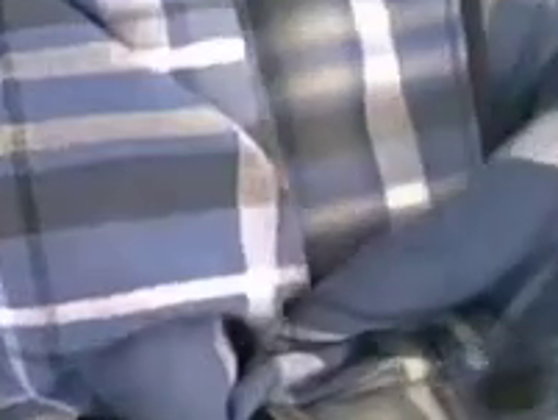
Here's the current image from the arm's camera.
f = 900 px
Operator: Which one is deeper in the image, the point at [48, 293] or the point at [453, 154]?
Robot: the point at [453, 154]
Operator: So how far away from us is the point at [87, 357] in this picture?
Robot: approximately 3.2 inches
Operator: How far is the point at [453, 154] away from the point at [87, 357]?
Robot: approximately 2.0 inches
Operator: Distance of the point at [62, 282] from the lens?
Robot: approximately 3.1 inches
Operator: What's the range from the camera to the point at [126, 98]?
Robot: approximately 3.1 inches
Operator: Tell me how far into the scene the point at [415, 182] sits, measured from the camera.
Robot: approximately 4.2 inches
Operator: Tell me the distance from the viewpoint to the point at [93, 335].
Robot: approximately 3.1 inches
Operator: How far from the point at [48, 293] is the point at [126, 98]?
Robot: approximately 0.7 inches
